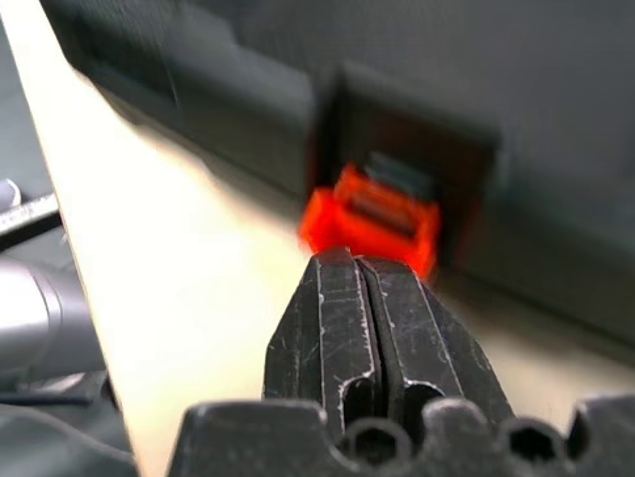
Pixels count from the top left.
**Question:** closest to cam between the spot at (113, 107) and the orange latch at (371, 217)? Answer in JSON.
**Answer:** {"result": "orange latch at (371, 217)"}

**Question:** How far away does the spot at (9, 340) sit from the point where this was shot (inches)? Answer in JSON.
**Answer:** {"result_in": 13.9}

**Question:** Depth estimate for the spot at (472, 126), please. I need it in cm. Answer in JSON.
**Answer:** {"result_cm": 10.2}

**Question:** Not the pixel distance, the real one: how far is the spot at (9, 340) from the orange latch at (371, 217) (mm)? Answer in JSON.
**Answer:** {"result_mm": 338}

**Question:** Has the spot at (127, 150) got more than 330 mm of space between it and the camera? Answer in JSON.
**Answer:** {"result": false}

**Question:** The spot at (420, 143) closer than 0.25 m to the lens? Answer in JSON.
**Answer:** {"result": true}

